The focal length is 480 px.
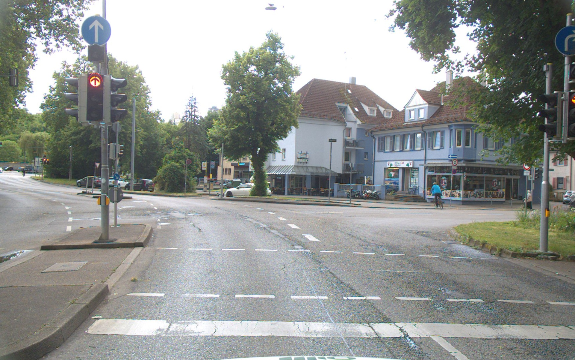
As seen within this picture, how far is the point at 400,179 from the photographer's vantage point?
51.0m

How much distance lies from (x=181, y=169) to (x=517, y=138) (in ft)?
105

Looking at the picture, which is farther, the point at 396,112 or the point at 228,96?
the point at 396,112

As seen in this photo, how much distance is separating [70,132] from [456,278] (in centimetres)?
7194

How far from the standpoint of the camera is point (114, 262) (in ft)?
27.1

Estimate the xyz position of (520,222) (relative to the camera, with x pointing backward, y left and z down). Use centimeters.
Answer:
(-2022, -953, 180)

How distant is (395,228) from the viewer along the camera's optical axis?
16740 mm

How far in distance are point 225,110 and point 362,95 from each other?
111ft

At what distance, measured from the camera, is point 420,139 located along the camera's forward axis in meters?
48.8

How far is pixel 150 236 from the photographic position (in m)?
11.4

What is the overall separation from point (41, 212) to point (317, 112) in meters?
41.8

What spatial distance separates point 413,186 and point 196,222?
36.5 m

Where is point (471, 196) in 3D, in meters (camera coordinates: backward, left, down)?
(-43.82, -16.26, 1.64)

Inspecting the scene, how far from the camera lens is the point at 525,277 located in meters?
8.31

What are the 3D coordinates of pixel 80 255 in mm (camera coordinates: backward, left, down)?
(-9260, 4056, 1429)

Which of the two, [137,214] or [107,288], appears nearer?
[107,288]

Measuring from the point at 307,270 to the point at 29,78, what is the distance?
3894 cm

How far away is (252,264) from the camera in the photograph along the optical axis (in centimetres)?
858

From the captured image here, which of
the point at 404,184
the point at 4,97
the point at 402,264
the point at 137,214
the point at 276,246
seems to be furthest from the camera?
the point at 404,184

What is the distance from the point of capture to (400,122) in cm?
5195

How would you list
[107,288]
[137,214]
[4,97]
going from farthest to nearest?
[4,97]
[137,214]
[107,288]

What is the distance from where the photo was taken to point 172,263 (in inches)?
333

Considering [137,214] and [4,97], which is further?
[4,97]
